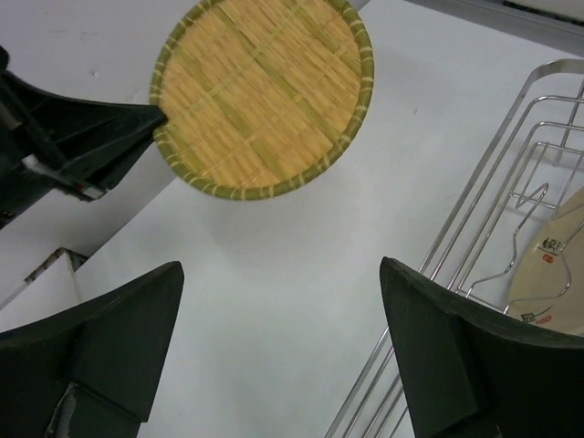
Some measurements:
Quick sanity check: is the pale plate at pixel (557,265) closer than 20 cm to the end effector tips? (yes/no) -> No.
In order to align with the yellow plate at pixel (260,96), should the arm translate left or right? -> Left.
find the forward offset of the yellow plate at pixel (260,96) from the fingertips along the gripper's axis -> 16.2 cm.
